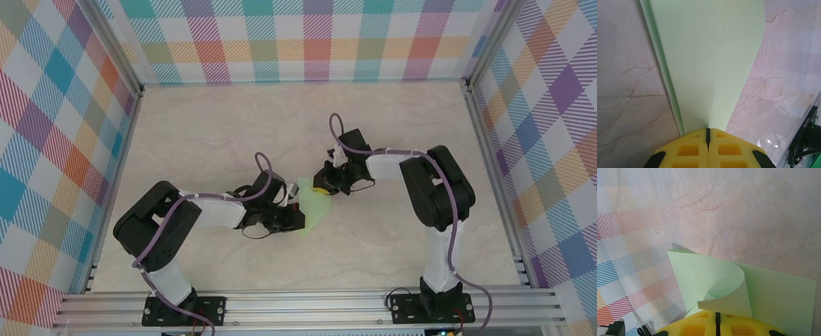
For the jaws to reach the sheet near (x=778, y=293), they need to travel 23 millimetres right, 35 millimetres up and 22 millimetres back.
